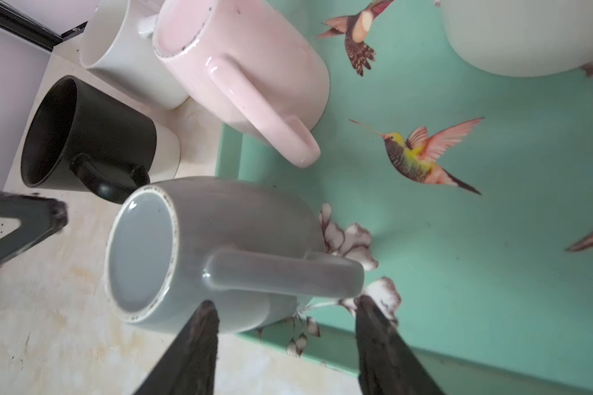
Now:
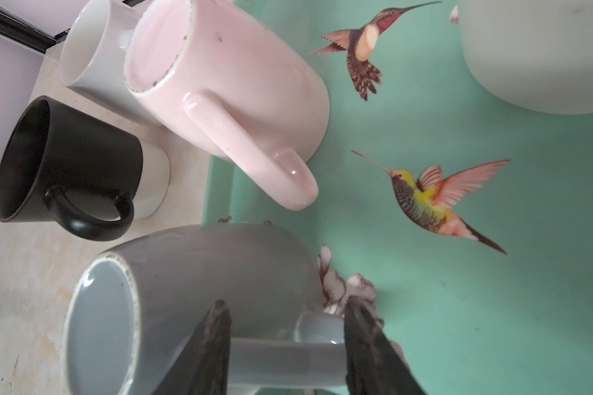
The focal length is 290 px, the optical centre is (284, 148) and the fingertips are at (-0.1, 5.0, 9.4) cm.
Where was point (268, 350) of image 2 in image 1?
[279, 265]
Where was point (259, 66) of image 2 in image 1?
[270, 38]
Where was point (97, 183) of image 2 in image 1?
[116, 157]
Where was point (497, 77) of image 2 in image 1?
[472, 47]
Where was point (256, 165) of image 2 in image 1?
[269, 122]
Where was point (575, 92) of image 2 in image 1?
[534, 54]
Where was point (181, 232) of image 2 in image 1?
[205, 179]
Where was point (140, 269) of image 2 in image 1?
[176, 196]
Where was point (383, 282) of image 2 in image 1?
[377, 228]
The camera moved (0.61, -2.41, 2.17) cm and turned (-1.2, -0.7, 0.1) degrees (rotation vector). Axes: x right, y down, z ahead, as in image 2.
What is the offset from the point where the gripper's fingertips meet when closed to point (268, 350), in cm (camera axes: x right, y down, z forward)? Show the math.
In image 1: (279, 265)
Lens distortion: small
With the camera's turn undone = (279, 265) rotated by (1.2, 0.7, -0.1) degrees = (283, 258)
Shift in y = 258 − 350 = -92 px
Pixels from centre = 258 − 148 = 110 px
Depth = (focal length × move down − pixels from centre × move ahead) / shift = (290 × (-2.41) − 110 × 2.17) / (-92) = (-698.9 − 238.7) / (-92) = -937.6 / (-92) = 10.2 cm
Right of the camera ≈ -0.5 cm
Down from the camera ≈ 6.7 cm
From the fingertips = (right, down, depth) − fingertips = (-0.5, 6.7, 10.2) − (-0.1, 5.0, 9.4) = (-0.4, 1.7, 0.8) cm
Between the fingers? no
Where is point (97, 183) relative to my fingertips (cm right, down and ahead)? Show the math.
In image 1: (116, 157)
Lens distortion: small
With the camera's turn undone = (116, 157) rotated by (1.2, 0.7, -0.1) degrees = (121, 151)
Shift in y = 151 − 183 = -32 px
Pixels from centre = 151 − 148 = 3 px
Depth = (focal length × move down − pixels from centre × move ahead) / shift = (290 × (-2.41) − 3 × 2.17) / (-32) = (-698.9 − 6.51) / (-32) = -705.41 / (-32) = 22.0 cm
Right of the camera ≈ -14.2 cm
Down from the camera ≈ 2.5 cm
From the fingertips = (right, down, depth) − fingertips = (-14.2, 2.5, 22.0) − (-0.1, 5.0, 9.4) = (-14.1, -2.5, 12.6) cm
Between the fingers? no
